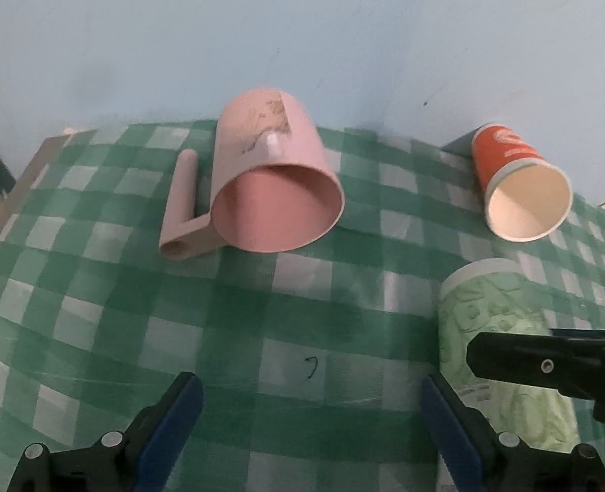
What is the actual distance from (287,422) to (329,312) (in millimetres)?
69

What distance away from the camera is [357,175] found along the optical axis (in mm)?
254

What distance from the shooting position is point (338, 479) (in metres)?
0.125

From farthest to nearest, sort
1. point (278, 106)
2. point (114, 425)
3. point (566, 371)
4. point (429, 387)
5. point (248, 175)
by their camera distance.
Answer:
1. point (248, 175)
2. point (278, 106)
3. point (114, 425)
4. point (429, 387)
5. point (566, 371)

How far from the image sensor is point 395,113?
277mm

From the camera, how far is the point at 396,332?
0.177 m

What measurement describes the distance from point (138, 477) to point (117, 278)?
14.9 centimetres

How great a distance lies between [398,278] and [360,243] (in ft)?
0.117

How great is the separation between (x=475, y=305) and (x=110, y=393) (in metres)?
0.202

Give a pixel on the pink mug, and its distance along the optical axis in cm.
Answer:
[272,188], 20.6 cm

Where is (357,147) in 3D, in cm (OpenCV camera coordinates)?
(5.0, -9.2, 27.7)

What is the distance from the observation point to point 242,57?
231 millimetres

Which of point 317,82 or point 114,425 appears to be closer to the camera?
point 114,425

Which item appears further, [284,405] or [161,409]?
[284,405]

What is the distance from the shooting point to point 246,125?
0.547 ft

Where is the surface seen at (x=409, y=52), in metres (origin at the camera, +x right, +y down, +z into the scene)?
(0.091, -0.174, 0.222)

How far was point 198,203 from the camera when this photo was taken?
8.34 inches

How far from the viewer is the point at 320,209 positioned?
191 millimetres
